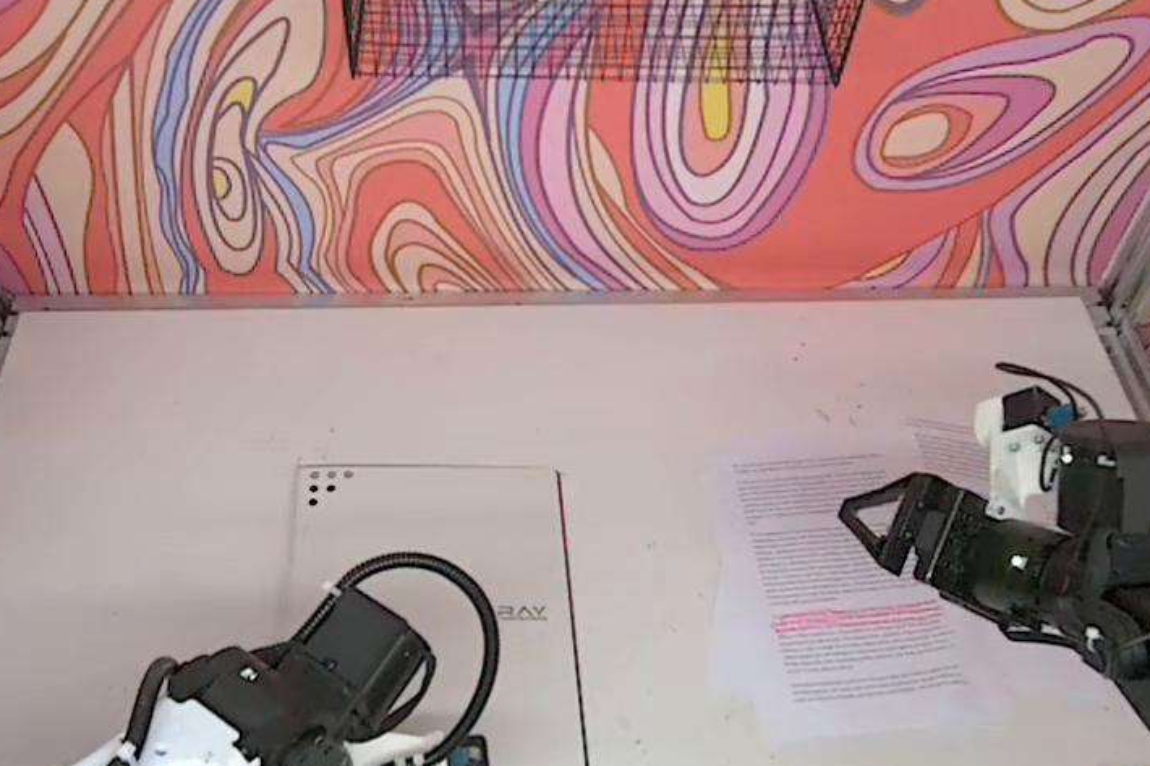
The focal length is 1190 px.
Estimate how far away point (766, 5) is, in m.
1.05
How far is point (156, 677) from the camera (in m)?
0.58
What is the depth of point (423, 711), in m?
0.72
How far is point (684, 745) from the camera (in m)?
0.93
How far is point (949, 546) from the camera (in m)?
0.74
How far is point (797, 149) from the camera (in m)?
1.16
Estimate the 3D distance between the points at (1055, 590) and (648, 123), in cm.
61.9
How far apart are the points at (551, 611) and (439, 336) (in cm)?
39.2
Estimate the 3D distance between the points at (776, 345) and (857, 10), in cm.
43.5
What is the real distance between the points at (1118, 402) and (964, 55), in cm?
37.4
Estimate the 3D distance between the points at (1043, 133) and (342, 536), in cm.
77.2
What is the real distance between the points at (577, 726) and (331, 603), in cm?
31.9
